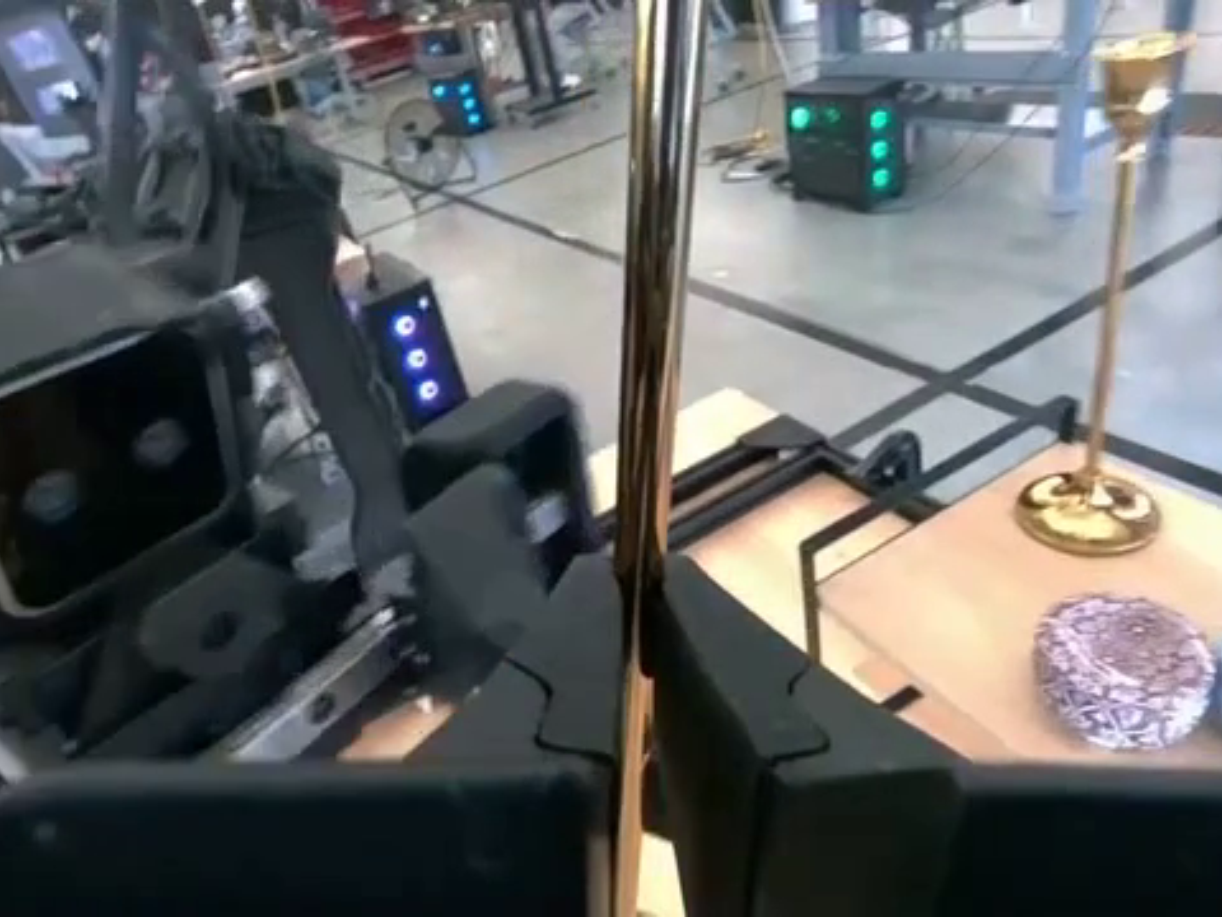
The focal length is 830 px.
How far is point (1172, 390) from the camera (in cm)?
207.0
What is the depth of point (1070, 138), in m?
2.962
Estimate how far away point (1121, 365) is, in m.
2.211
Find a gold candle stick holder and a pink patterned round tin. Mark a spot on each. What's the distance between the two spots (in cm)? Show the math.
Gold candle stick holder: at (1088, 513), depth ≈ 44.3 cm
Pink patterned round tin: at (1121, 653), depth ≈ 33.4 cm
Offset across the image ≈ 7.4 cm
Depth offset = 44.3 - 33.4 = 10.9 cm
Straight-line distance = sqrt(offset across the image^2 + depth offset^2) = sqrt(7.4^2 + 10.9^2) = 13.2 cm
